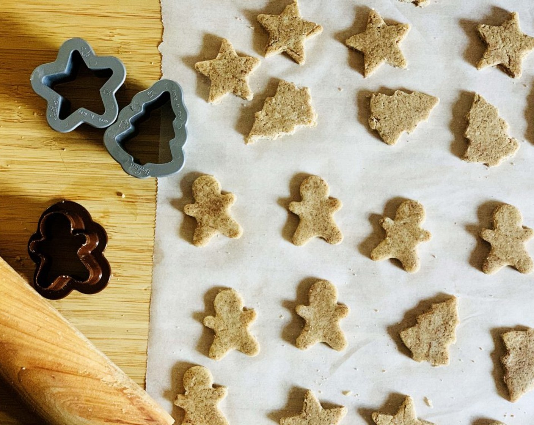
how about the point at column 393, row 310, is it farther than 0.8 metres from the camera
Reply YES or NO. NO
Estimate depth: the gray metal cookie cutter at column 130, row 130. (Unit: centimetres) 40.3 centimetres
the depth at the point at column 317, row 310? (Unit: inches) 16.1 inches
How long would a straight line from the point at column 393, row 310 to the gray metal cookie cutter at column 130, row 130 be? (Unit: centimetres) 18.6 centimetres
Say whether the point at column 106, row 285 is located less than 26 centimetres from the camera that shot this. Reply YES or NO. NO
